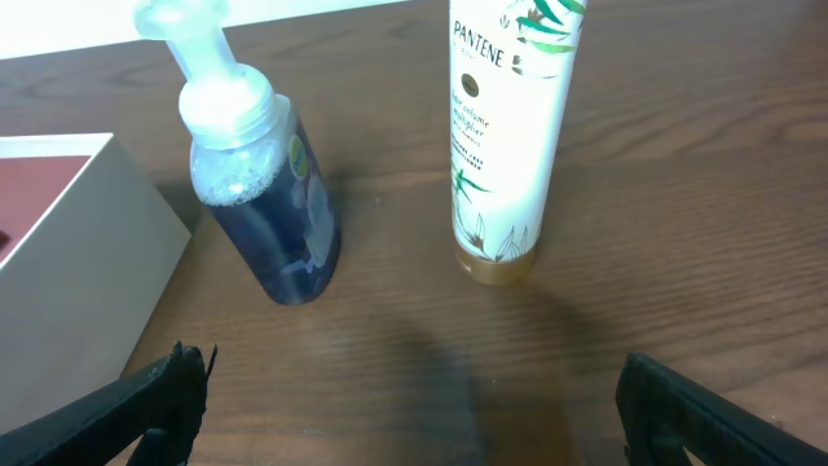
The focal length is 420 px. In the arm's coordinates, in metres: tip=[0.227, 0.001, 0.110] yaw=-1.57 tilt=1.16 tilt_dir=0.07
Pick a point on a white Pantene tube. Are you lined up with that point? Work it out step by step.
White Pantene tube: at (515, 36)
Spot straight below the gripper: below the image
Gap right in the image: about 0.039 m
Gap up in the image: about 0.103 m
Image right, in the arm's axes = (cos(yaw), sin(yaw)) = (cos(-1.57), sin(-1.57)) = (0.001, -1.000)
Image up, in the arm's axes = (-sin(yaw), cos(yaw)) = (1.000, 0.001)
Move = gap right * image right + gap up * image up = 0.039 * (0.001, -1.000) + 0.103 * (1.000, 0.001) = (0.103, -0.039) m
Goal = tip + move = (0.227, 0.001) + (0.103, -0.039) = (0.330, -0.038) m
Length of the move = sqrt(0.103^2 + (-0.039)^2) = 0.110 m
Lined up (within 0.02 m)? 0.110 >= 0.02, so no
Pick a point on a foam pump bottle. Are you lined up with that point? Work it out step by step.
Foam pump bottle: at (254, 170)
Spot straight below the gripper: below the image
Gap right in the image: about -0.075 m
Gap up in the image: about 0.109 m
Image right, in the arm's axes = (cos(yaw), sin(yaw)) = (cos(-1.57), sin(-1.57)) = (0.001, -1.000)
Image up, in the arm's axes = (-sin(yaw), cos(yaw)) = (1.000, 0.001)
Move = gap right * image right + gap up * image up = -0.075 * (0.001, -1.000) + 0.109 * (1.000, 0.001) = (0.109, 0.075) m
Goal = tip + move = (0.227, 0.001) + (0.109, 0.075) = (0.336, 0.076) m
Length of the move = sqrt(0.109^2 + 0.075^2) = 0.132 m
Lined up (within 0.02 m)? 0.132 >= 0.02, so no
